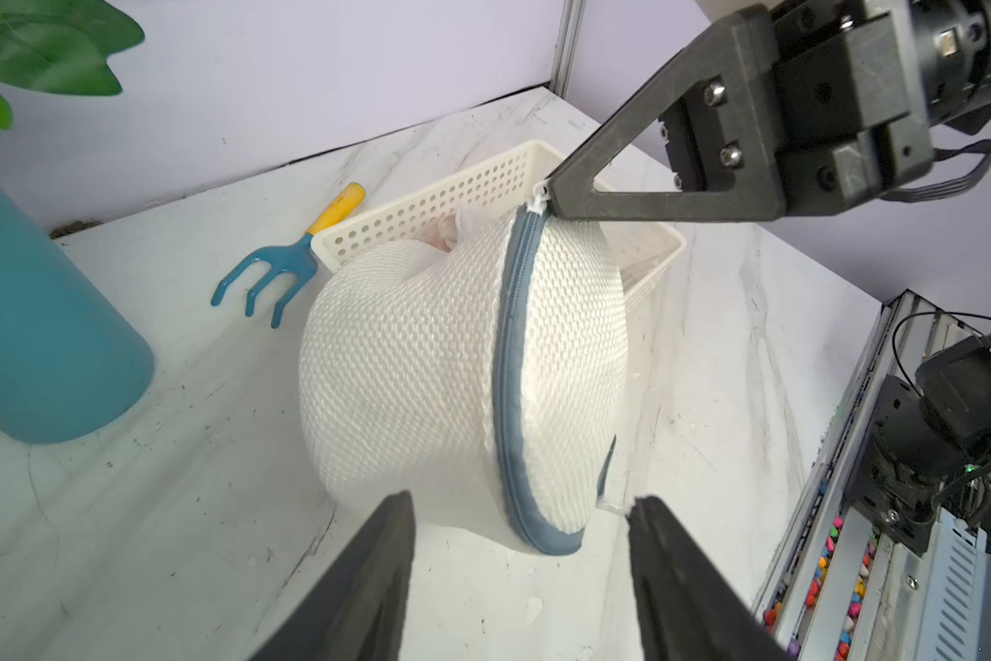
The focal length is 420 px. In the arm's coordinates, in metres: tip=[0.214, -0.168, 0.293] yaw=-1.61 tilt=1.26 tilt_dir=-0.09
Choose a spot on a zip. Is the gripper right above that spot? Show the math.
Zip: pixel (539, 197)
Spot straight below the gripper: below the image
Error right in the image ≈ 0.002 m
Error up in the image ≈ 0.102 m
Image right, in the arm's axes = (cos(yaw), sin(yaw)) = (cos(-1.61), sin(-1.61)) = (-0.039, -0.999)
Image up, in the arm's axes = (-sin(yaw), cos(yaw)) = (0.999, -0.039)
Move = error right × image right + error up × image up = 0.002 × (-0.039, -0.999) + 0.102 × (0.999, -0.039) = (0.102, -0.006) m
Goal = tip + move = (0.214, -0.168) + (0.102, -0.006) = (0.316, -0.174) m
Distance to move = √(0.102² + (-0.006)²) = 0.102 m
Lined up (within 0.02 m)? 0.102 ≥ 0.02, so no
